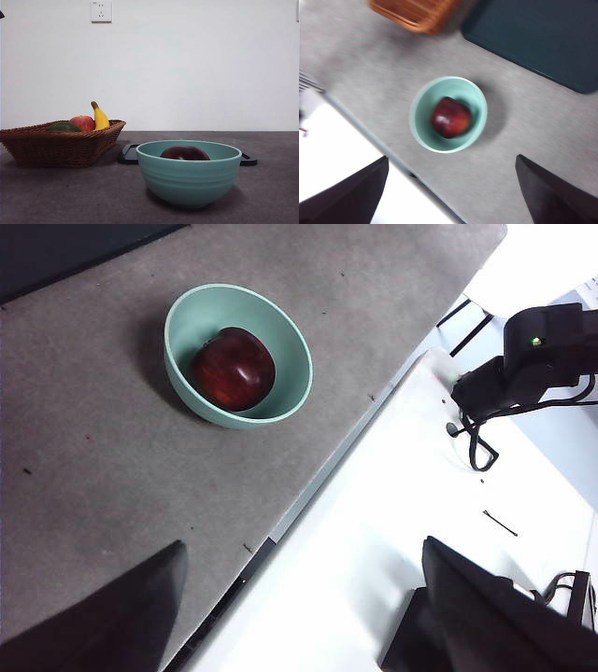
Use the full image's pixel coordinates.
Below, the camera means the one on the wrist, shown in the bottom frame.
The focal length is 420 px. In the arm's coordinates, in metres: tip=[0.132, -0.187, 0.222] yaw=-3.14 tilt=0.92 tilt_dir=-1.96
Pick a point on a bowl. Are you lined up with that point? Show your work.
Bowl: at (285, 403)
Going straight down, the gripper lands at: (172, 616)
Gap right in the picture ≈ 0.061 m
Gap up in the picture ≈ 0.165 m
Picture right, in the arm's axes = (cos(yaw), sin(yaw)) = (cos(-3.14), sin(-3.14)) = (-1.000, -0.002)
Picture up, in the arm's axes = (-sin(yaw), cos(yaw)) = (0.002, -1.000)
Move = gap right · picture right + gap up · picture up = 0.061 · (-1.000, -0.002) + 0.165 · (0.002, -1.000) = (-0.061, -0.165) m
Target = tip + move = (0.132, -0.187) + (-0.061, -0.165) = (0.071, -0.352) m
Distance to move = √((-0.061)² + (-0.165)²) = 0.176 m
Lined up (within 0.02 m)? 0.176 ≥ 0.02, so no
